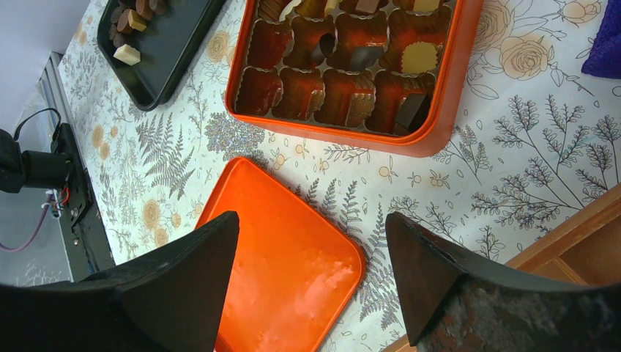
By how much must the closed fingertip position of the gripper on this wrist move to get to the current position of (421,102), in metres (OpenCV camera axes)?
(0.075, -0.072, 0.069)

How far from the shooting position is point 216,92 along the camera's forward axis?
1.243 ft

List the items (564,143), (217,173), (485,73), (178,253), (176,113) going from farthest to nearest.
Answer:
1. (176,113)
2. (217,173)
3. (485,73)
4. (564,143)
5. (178,253)

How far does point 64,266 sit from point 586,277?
2.322 ft

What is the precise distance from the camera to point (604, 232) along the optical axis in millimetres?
181

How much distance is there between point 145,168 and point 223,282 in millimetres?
382

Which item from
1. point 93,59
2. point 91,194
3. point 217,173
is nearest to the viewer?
point 217,173

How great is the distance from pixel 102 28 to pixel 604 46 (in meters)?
0.63

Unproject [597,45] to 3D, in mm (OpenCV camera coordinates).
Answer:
(172, -81, 190)

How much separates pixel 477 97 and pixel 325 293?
0.20 metres

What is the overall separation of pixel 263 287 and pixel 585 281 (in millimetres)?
248

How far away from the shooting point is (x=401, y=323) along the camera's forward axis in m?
0.24

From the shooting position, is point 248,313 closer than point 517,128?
No

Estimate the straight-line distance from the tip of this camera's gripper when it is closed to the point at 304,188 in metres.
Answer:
0.15

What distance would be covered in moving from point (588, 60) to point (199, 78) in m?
0.38

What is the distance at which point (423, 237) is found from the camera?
0.11 m

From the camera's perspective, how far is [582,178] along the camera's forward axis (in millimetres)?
192

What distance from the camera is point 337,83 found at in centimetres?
25.7

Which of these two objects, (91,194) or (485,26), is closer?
(485,26)

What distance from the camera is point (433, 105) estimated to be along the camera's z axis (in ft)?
0.61

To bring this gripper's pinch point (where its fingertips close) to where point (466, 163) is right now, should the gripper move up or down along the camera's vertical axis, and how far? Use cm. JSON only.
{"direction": "up", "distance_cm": 3.0}

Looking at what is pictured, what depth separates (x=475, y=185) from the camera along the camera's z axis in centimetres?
22.2

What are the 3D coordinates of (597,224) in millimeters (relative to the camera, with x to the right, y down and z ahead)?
(146, 23, 161)

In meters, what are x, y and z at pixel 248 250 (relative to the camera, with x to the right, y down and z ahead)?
(-0.067, 0.072, 0.324)

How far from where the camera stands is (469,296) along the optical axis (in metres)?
0.07

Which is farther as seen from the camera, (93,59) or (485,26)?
(93,59)

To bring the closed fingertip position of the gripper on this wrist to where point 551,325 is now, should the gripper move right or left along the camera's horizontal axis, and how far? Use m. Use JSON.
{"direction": "right", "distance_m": 0.039}
